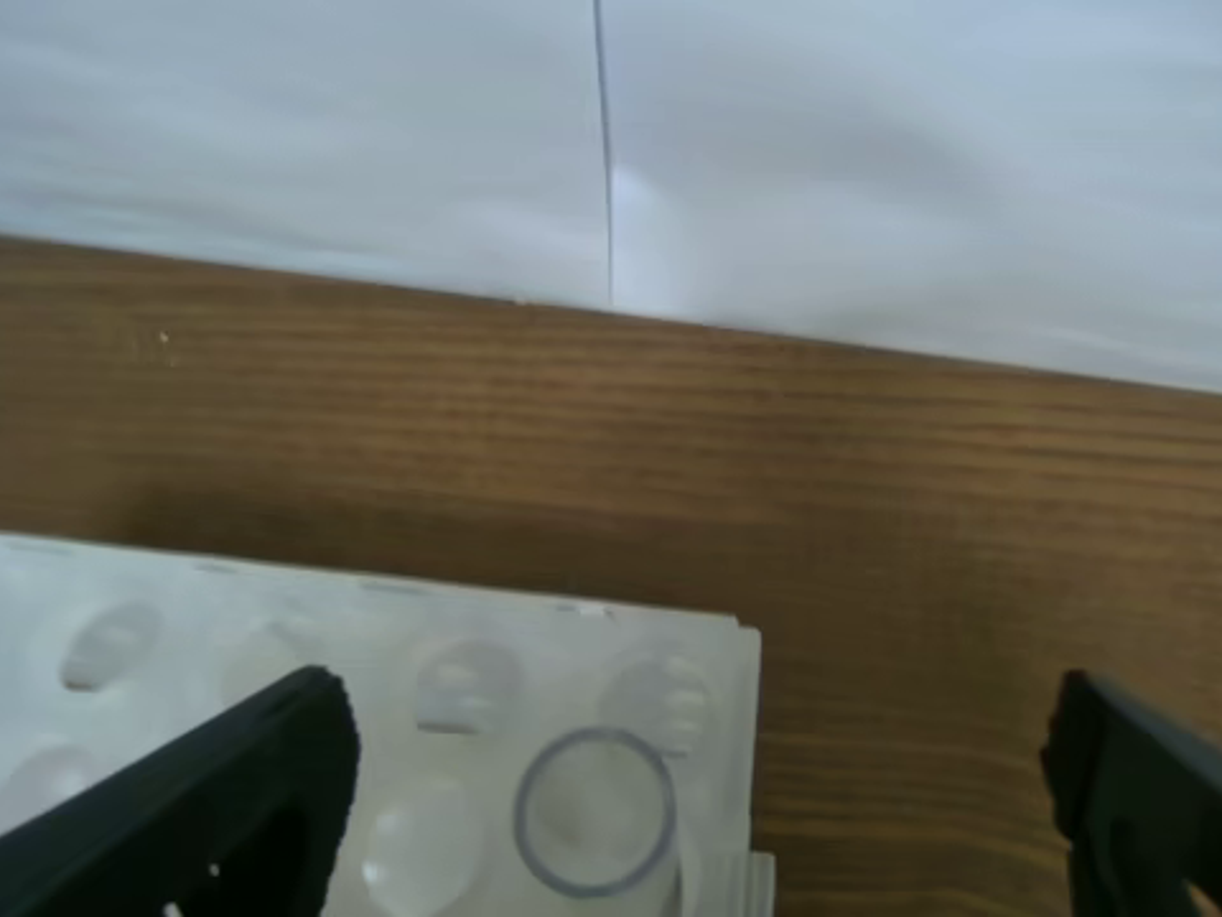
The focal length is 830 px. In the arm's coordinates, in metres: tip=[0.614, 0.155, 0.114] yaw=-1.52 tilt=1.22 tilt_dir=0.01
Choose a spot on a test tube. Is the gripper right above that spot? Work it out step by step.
Test tube: at (594, 813)
Where the gripper would land: (696, 787)
Error right in the image ≈ -0.015 m
Error up in the image ≈ -0.004 m
Image right, in the arm's axes = (cos(yaw), sin(yaw)) = (cos(-1.52), sin(-1.52)) = (0.051, -0.999)
Image up, in the arm's axes = (-sin(yaw), cos(yaw)) = (0.999, 0.051)
Move = error right · image right + error up · image up = -0.015 · (0.051, -0.999) + (-0.004) · (0.999, 0.051) = (-0.005, 0.015) m
New position = tip + move = (0.614, 0.155) + (-0.005, 0.015) = (0.609, 0.170) m
Distance to move = √((-0.005)² + 0.015²) = 0.016 m
Lined up (within 0.02 m)? 0.016 < 0.02, so yes
